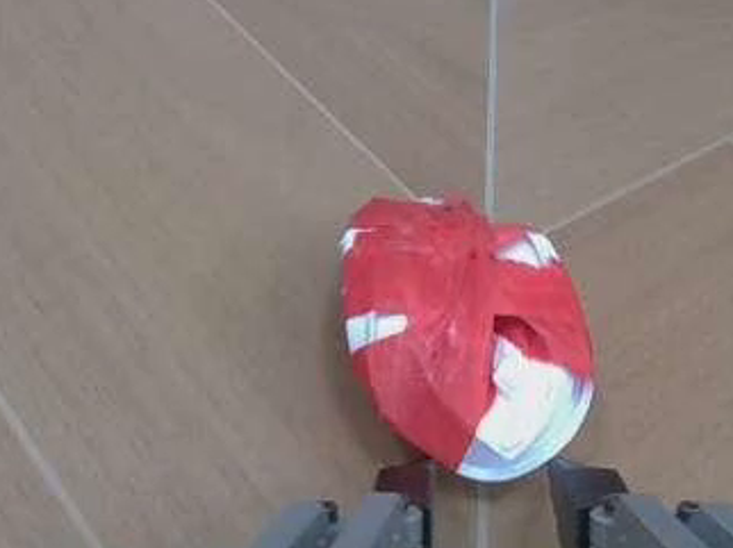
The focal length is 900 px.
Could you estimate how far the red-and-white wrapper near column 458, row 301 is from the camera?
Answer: 21.5cm.
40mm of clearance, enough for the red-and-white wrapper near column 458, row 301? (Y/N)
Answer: N.
